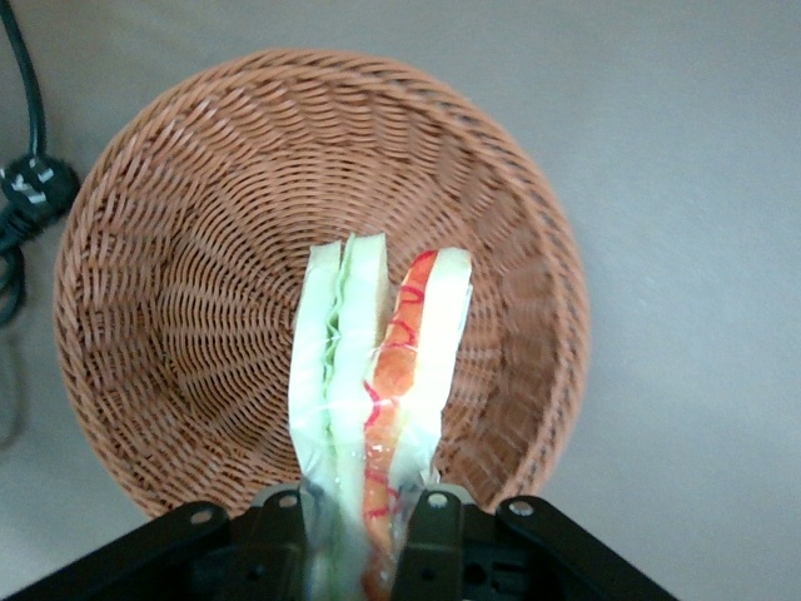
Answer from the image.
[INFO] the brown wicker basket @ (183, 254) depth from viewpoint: 30.2 cm
